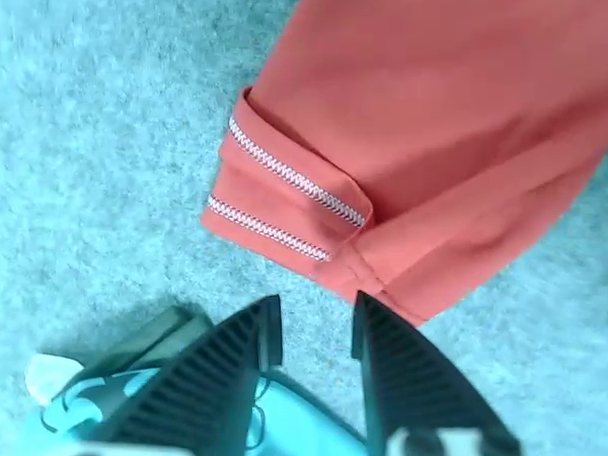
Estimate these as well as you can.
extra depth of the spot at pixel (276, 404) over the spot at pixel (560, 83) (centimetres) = 6
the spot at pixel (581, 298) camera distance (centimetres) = 21
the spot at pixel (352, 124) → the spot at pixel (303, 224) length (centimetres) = 5
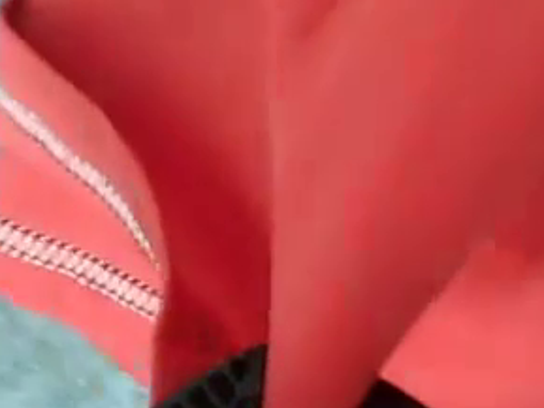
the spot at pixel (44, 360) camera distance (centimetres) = 21
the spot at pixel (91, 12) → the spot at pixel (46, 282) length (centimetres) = 7
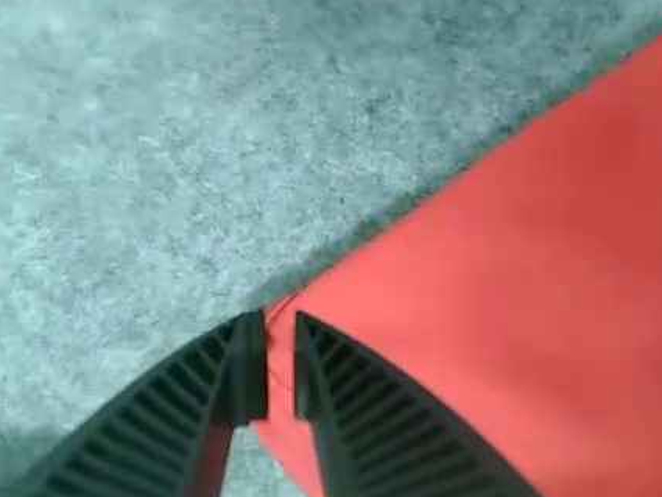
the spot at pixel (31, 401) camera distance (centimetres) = 25
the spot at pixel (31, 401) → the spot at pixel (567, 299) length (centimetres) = 18
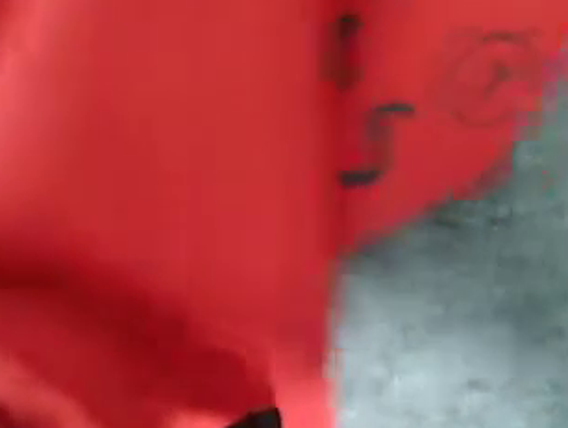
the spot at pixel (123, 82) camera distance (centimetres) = 12
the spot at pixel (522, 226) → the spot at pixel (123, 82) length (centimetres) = 6
